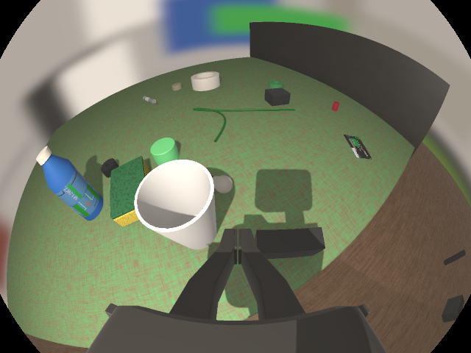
Prompt: Fingertips to the block at column 290, row 242: how far? [millimeters]
Response: 82 millimetres.

Prompt: Report the horizontal and vertical correction that brings the gripper in line with the bulb. [millimeters]
Response: Left by 22 millimetres, then up by 15 millimetres.

Prompt: From the hand camera, give the gear's vertical offset from the gripper centerline. [millimeters]
Response: Up by 37 millimetres.

Prompt: The gripper should point straight at the cylinder at column 164, row 151. How far must it move in each in-plane direction? [millimeters]
Response: Left by 135 millimetres, then up by 64 millimetres.

Prompt: Compute the x-y correction (tool frame, no approach) needed to point the gripper at the sponge at column 126, row 190. [millimeters]
Response: Left by 182 millimetres, then up by 5 millimetres.

Prompt: Determine the axial distance between the fingertips and the gear. [millimeters]
Response: 170 millimetres.

Prompt: If the end effector should aim straight at the bottle, what in-plane move is needed? [millimeters]
Response: Left by 269 millimetres, then up by 23 millimetres.

Prompt: Is the cup beyond where the jaws end up after a 70 millimetres advance along their pointing direction?
Response: Yes.

